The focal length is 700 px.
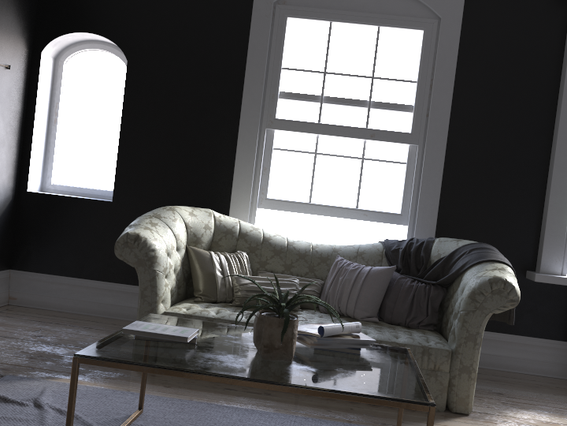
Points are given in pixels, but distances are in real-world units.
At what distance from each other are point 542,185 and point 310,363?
3874 millimetres

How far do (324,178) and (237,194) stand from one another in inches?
31.3

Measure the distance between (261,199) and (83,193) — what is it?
1833mm

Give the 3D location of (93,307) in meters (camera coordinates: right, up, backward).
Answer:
(-1.78, -0.88, -6.52)

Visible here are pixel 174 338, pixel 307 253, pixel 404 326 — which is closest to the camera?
pixel 174 338

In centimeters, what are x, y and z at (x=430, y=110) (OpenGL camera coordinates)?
(129, 90, -613)

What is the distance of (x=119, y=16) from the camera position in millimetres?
6523

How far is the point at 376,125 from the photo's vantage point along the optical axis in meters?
6.23

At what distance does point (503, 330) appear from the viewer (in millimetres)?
6220

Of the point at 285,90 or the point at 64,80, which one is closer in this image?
the point at 285,90

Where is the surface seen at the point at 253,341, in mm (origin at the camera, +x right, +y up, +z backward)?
(-133, -583, -3149)

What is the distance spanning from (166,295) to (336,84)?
8.33 feet

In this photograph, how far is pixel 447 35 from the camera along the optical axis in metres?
6.12

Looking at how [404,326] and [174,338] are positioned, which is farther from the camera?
[404,326]

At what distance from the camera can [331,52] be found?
247 inches

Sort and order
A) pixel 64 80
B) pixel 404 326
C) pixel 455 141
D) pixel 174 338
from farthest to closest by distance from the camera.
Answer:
pixel 64 80 > pixel 455 141 > pixel 404 326 > pixel 174 338

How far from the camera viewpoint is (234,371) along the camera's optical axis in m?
2.81

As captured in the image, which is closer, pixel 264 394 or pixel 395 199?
pixel 264 394

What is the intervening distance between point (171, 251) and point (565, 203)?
3.41 m

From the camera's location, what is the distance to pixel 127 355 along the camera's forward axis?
2871 mm

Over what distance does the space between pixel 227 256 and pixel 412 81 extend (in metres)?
2.29

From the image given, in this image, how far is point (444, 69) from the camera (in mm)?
6119

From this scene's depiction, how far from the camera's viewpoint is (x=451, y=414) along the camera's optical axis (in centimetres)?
460
